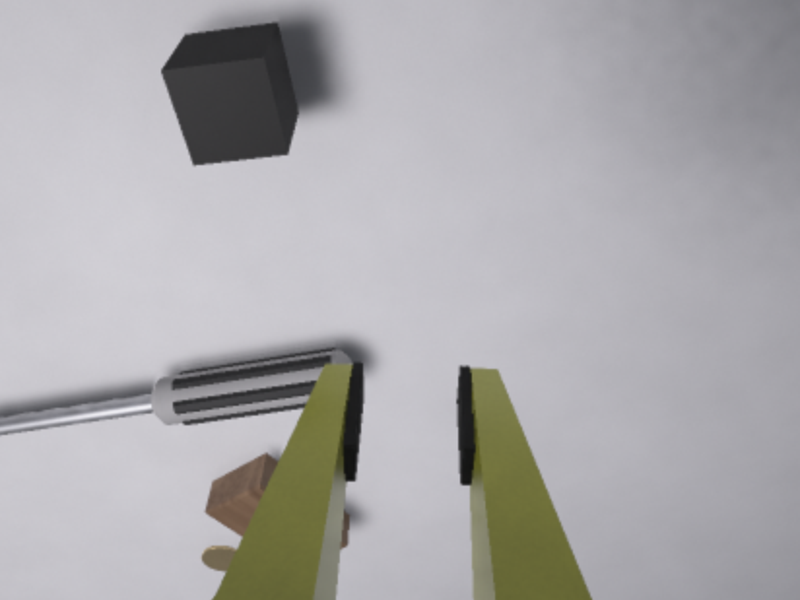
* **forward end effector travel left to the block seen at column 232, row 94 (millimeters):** 89
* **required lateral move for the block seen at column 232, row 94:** left
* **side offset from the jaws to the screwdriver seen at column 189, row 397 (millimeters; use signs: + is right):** -82
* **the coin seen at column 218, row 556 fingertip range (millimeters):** 275
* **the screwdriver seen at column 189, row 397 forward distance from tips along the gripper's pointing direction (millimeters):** 100
